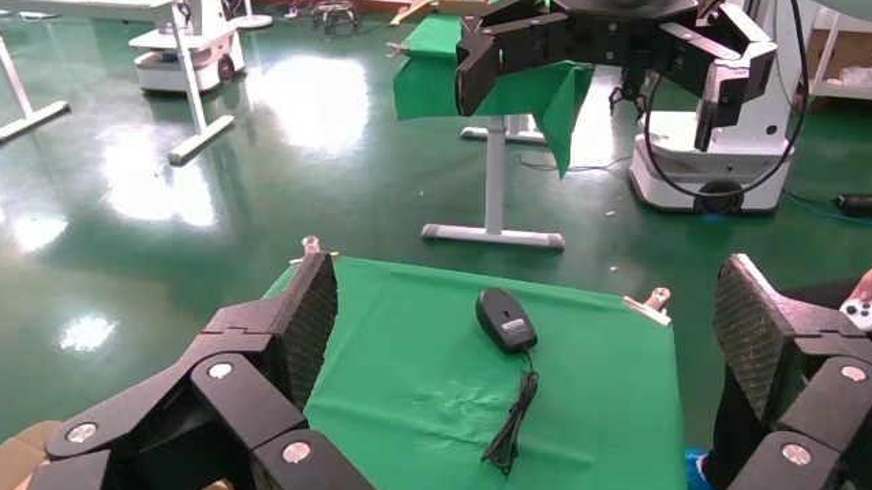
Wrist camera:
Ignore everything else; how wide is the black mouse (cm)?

6.0 centimeters

